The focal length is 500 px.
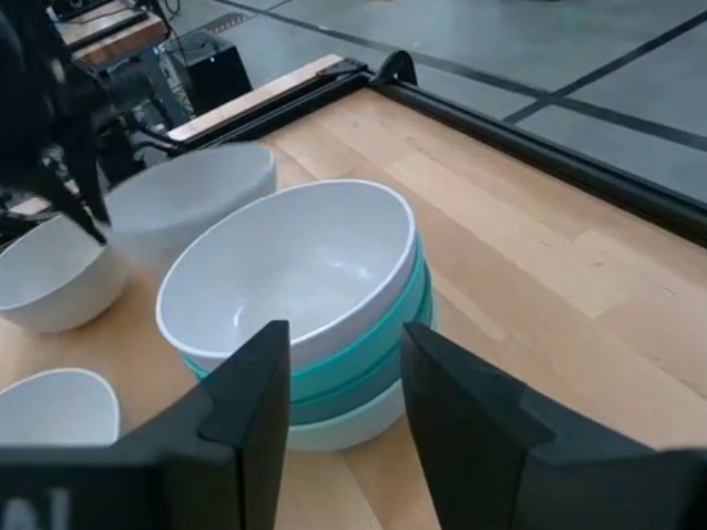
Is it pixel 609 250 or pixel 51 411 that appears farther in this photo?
pixel 609 250

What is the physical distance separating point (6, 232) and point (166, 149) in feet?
0.81

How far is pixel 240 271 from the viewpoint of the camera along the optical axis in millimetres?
326

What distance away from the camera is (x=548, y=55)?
9.140 feet

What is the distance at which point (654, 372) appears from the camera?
30.9 centimetres

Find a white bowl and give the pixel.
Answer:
(192, 189)

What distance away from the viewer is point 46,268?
49.7cm

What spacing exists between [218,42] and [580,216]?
9.327 ft

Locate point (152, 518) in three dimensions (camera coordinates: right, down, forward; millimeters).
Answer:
(-14, 17, 32)

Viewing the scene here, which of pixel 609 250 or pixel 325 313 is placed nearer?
pixel 325 313

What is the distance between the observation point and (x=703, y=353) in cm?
31.1

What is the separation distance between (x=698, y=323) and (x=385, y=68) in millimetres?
534

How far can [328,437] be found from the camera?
0.25 m

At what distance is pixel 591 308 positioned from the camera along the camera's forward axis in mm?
354

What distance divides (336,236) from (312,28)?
442.8cm

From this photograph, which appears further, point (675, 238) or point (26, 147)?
point (675, 238)

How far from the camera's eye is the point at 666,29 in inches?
104.49

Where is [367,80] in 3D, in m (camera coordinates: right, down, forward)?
(0.019, -0.280, 0.749)
